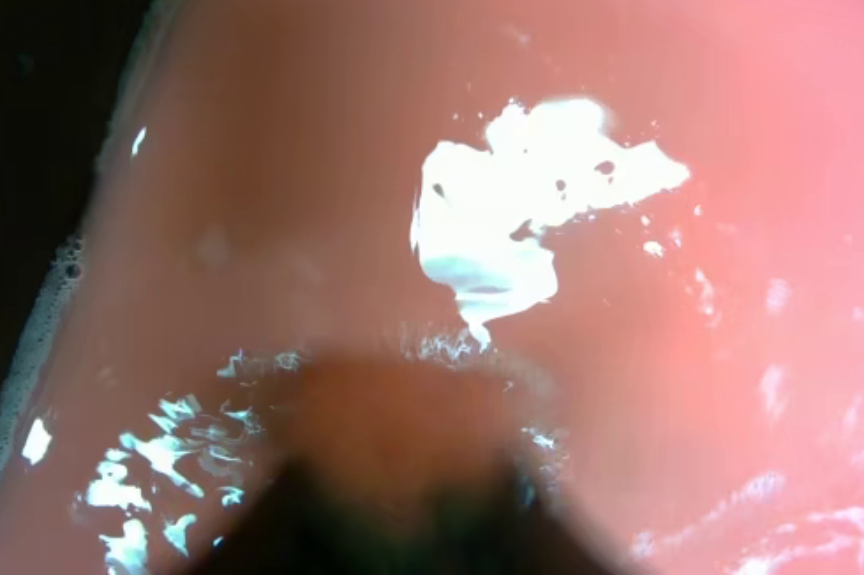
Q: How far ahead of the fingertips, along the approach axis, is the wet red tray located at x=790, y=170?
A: 25 millimeters
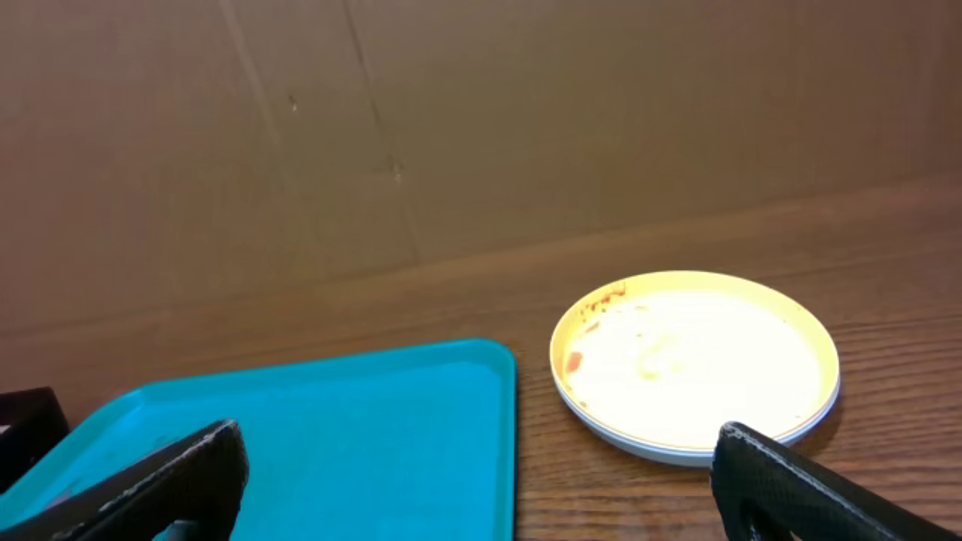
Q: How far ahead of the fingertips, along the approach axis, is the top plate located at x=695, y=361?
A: 219 millimeters
